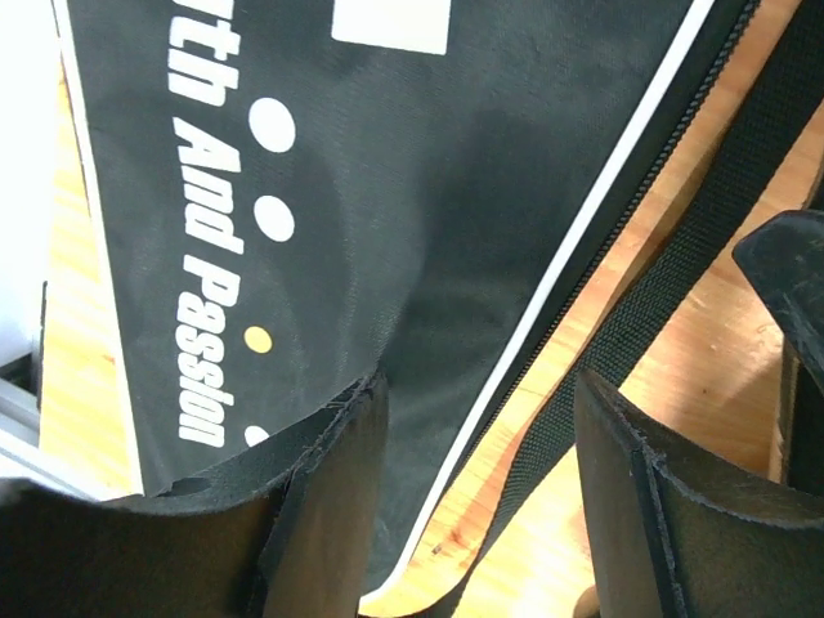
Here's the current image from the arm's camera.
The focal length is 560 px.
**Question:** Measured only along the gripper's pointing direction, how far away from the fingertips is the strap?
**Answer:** 7.1 centimetres.

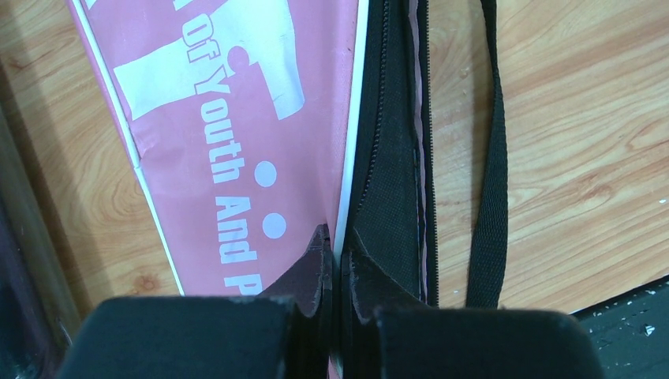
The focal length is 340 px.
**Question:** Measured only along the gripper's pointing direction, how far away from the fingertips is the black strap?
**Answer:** 0.8 centimetres.

